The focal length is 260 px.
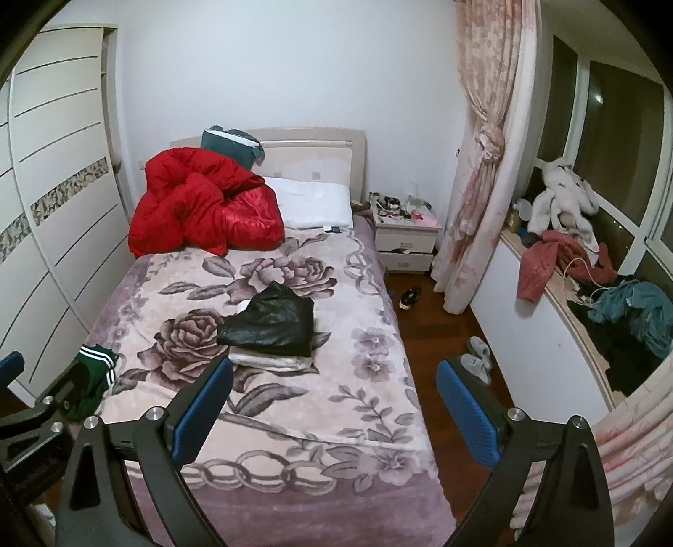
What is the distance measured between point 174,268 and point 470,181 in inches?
59.64

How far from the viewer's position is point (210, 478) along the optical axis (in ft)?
1.655

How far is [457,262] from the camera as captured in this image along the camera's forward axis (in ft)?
4.685

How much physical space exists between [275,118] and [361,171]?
631 millimetres

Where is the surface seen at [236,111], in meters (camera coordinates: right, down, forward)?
(-0.575, -1.054, 1.300)

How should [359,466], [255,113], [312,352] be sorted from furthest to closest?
[255,113] > [312,352] > [359,466]

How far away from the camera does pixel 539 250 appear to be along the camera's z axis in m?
0.915

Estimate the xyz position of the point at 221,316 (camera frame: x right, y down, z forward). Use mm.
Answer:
(-418, 128, 957)

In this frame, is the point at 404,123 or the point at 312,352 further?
the point at 404,123

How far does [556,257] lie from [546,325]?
0.327 m

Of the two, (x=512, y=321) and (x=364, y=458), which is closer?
(x=364, y=458)

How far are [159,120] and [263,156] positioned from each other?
85.5 centimetres

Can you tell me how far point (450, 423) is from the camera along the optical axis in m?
1.013

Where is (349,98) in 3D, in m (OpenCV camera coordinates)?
(0.114, -1.062, 1.249)

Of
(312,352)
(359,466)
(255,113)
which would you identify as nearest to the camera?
(359,466)

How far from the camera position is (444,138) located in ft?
4.447

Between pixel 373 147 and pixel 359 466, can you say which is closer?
pixel 359 466

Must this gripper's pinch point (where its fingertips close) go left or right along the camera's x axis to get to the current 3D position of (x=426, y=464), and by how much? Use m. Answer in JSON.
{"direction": "right", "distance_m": 0.268}

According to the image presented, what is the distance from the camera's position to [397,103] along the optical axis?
4.079ft

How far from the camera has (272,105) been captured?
128.7 cm

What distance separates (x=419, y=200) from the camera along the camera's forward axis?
1.615 meters

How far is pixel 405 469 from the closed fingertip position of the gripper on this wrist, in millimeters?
663

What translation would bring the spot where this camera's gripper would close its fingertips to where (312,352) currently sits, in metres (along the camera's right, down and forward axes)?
(-0.059, 0.189, 0.718)

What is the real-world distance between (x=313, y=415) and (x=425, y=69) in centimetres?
174.3

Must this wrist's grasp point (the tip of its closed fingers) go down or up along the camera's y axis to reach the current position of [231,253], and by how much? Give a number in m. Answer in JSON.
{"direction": "up", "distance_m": 0.187}

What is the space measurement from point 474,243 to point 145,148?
2.243m

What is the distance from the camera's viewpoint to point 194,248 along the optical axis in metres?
1.290
